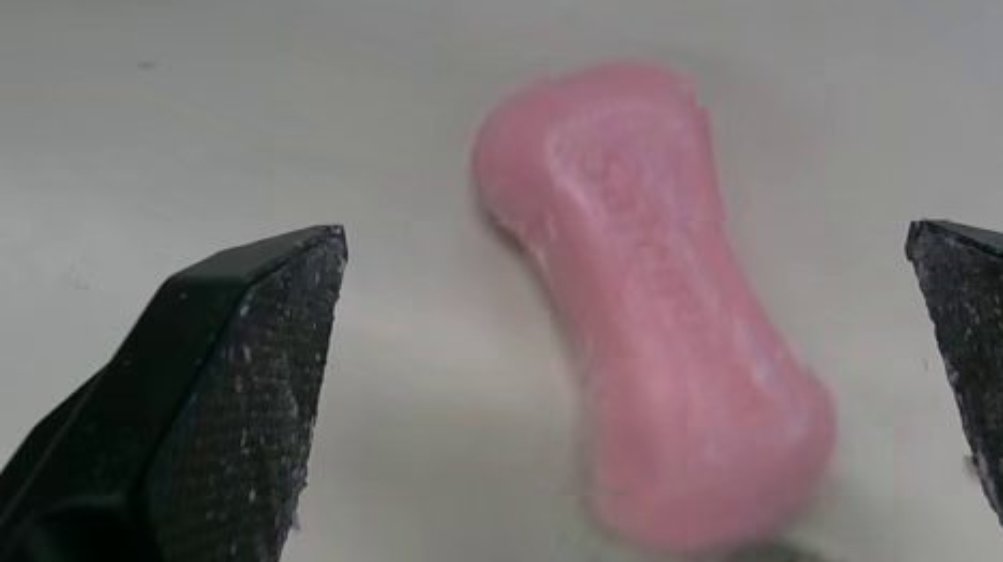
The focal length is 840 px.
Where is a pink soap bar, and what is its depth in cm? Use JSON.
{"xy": [709, 427], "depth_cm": 14.1}
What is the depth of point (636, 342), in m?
0.143
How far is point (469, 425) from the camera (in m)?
0.149
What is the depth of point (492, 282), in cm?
16.0
